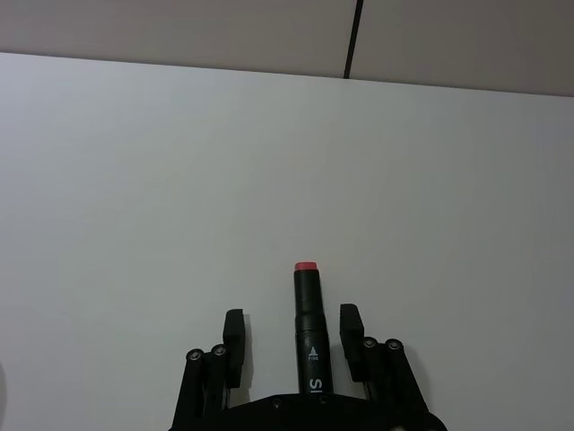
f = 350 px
Q: camera to the red-tipped marker at (308, 323) distance pls
[centimetres]
A: 15.8
Q: Which one is closer up, the spot at pixel (376, 327) or the spot at pixel (81, 136)?
A: spot at pixel (376, 327)
Q: How far is the spot at pixel (158, 163) from where the picture was taken? [centimetres]
A: 24.0
Q: How far off is the spot at pixel (269, 216) from whoever took this picture? [centimetres]
A: 22.0
Q: Depth estimate for the spot at pixel (348, 165), please. [centimetres]
A: 23.9
Q: Looking at this photo, what's the depth of the spot at pixel (362, 174)? [centimetres]
A: 23.5
Q: How far is the spot at pixel (362, 174) from the red-tipped marker at (308, 323)? [centimetres]
A: 11.5
